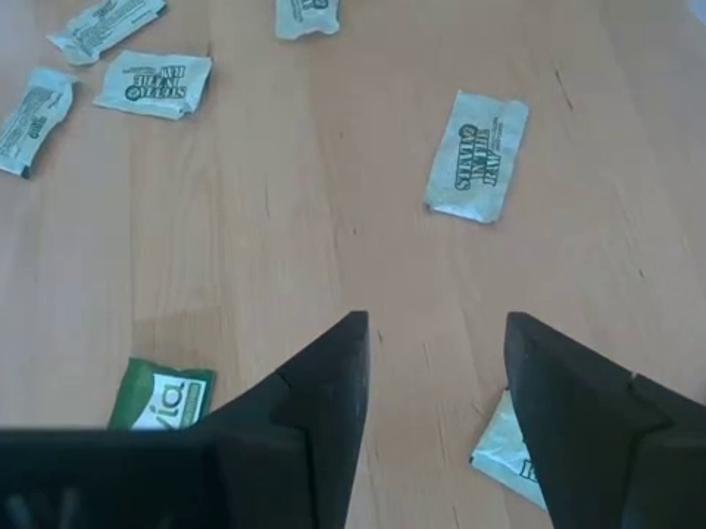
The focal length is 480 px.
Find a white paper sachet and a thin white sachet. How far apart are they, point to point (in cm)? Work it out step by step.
White paper sachet: at (41, 110), depth ≈ 24.5 cm
Thin white sachet: at (153, 85), depth ≈ 24.2 cm
Offset across the image ≈ 6.1 cm
Depth offset = 24.5 - 24.2 = 0.3 cm
Total distance = √(offset across the image² + depth offset²) = √(6.1² + 0.3²) = 6.1 cm
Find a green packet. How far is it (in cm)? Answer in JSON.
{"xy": [162, 398], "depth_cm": 19.3}
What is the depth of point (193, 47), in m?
0.247
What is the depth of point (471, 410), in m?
0.180
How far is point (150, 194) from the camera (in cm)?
22.5
